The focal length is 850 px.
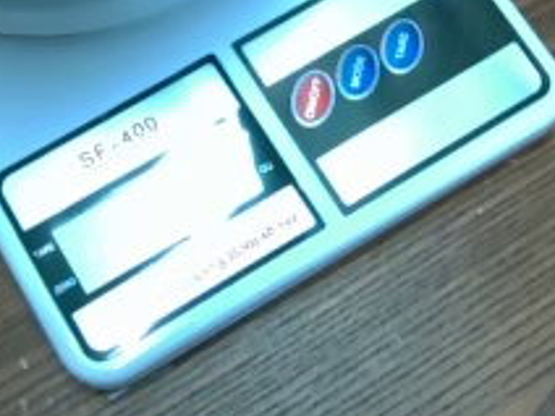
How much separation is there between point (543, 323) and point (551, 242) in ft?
0.074

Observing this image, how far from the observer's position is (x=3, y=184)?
0.218 metres

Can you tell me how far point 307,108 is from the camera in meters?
0.227

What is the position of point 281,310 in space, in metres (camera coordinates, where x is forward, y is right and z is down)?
(0.225, 0.001, 0.027)

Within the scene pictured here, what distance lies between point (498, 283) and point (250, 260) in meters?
0.067

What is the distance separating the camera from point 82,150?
0.221m

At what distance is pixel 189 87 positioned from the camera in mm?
227

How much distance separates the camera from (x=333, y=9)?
23.4cm

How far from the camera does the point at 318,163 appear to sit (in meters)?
0.223

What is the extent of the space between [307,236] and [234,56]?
53 millimetres

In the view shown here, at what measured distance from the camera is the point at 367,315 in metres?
0.225

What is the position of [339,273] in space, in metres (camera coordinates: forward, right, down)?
(0.228, 0.016, 0.018)

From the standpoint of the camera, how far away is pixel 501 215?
234 mm

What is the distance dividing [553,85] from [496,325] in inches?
2.62

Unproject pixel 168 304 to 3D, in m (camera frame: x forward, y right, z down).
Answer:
(0.211, -0.027, 0.024)

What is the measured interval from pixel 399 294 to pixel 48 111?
0.105m

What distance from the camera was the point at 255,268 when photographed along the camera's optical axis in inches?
8.44

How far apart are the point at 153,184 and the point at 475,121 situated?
86mm
